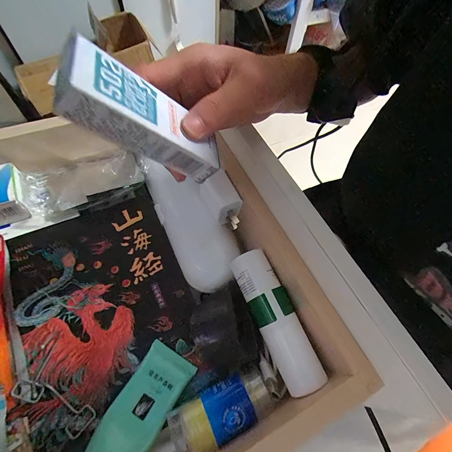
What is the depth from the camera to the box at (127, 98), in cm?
16.1
